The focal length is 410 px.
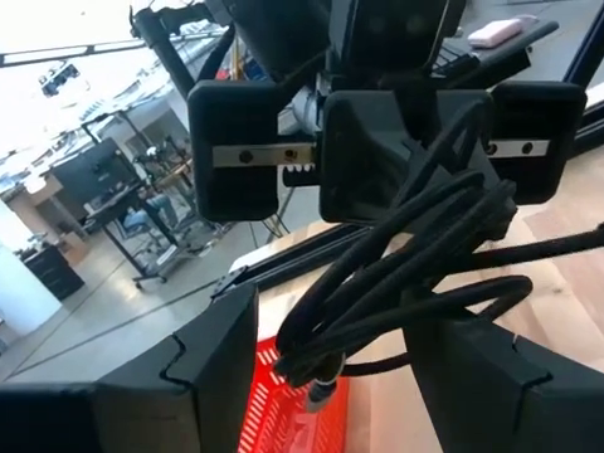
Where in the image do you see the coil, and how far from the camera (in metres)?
(391, 283), 0.092 metres

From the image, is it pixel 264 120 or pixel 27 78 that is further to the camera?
pixel 27 78

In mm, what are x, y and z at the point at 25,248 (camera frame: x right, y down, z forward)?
(-3241, 258, 4669)

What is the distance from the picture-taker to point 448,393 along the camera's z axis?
0.081m

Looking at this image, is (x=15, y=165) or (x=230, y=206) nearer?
(x=230, y=206)

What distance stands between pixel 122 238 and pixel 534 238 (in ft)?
14.960

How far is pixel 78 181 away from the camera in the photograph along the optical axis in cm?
382.4

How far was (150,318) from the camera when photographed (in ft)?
11.106

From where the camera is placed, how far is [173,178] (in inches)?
170.85

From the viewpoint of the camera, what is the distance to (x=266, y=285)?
64.1 centimetres

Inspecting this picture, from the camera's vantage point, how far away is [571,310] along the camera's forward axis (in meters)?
0.309

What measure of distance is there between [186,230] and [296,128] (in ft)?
14.578

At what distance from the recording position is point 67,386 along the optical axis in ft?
0.113

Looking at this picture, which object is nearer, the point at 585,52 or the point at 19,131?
the point at 585,52

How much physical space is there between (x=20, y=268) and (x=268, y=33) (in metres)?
5.469

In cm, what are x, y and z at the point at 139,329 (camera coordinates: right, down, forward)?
(-135.4, 85.1, 333.4)

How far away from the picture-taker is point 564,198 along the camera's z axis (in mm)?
426

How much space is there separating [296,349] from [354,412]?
0.918 ft
